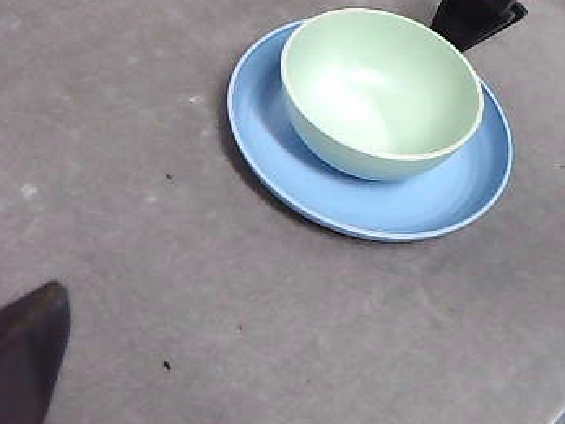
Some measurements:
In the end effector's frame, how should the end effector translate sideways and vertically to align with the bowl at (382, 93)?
Right: 2.6 cm, down: 10.0 cm.

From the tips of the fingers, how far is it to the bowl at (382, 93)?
42.5 cm.

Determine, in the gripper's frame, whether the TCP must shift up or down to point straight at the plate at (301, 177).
Down.

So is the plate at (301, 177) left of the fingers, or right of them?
Left.

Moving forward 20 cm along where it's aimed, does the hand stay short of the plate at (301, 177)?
Yes.

